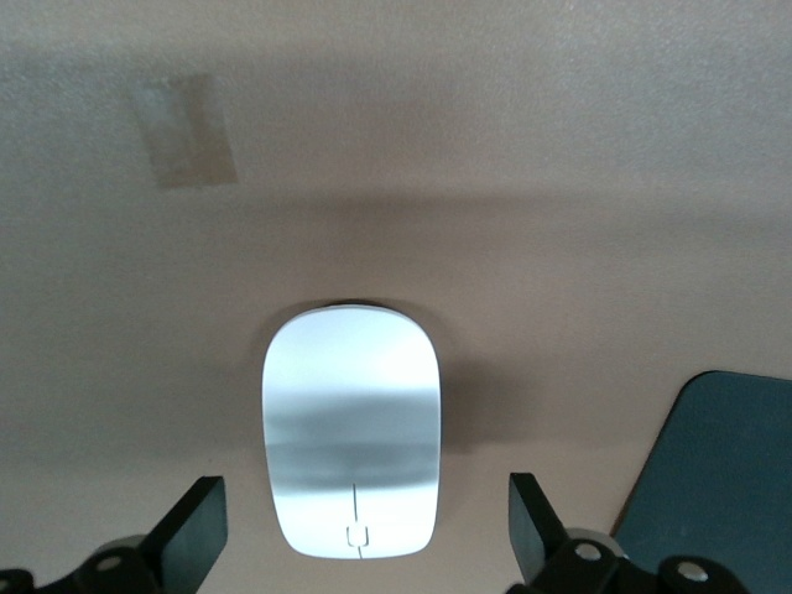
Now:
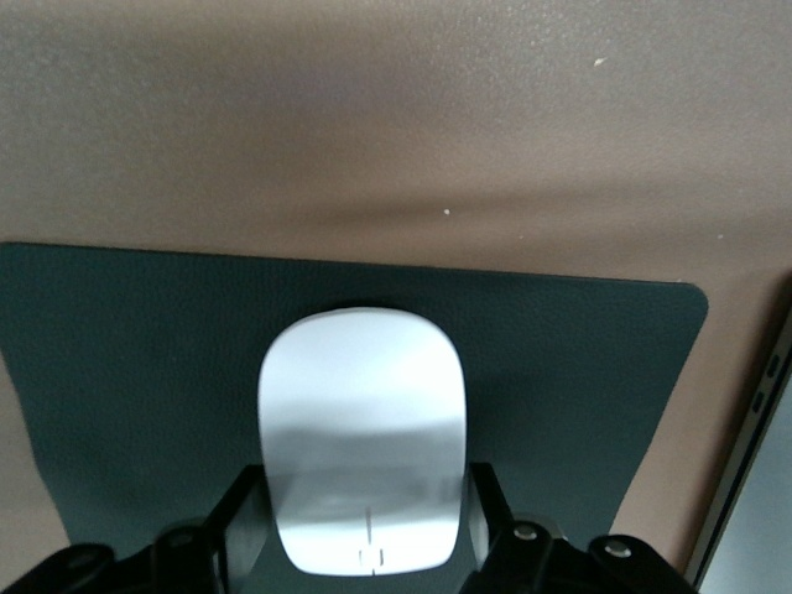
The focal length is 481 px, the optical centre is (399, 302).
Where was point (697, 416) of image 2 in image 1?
out of view
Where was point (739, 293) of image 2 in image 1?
out of view
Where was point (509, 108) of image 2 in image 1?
out of view
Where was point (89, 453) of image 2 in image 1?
[655, 516]
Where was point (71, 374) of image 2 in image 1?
[689, 459]
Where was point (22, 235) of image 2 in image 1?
[732, 366]
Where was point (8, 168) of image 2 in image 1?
[757, 325]
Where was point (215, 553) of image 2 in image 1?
on the gripper
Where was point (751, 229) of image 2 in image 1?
out of view
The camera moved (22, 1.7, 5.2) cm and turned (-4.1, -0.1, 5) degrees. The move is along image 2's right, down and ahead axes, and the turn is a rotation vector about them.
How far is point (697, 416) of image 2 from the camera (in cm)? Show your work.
In image 1: out of view, so can't triangulate
Depth by eye ≈ 16.8 cm
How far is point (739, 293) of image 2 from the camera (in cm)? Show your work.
In image 1: out of view, so can't triangulate
Depth by eye ≈ 14.5 cm
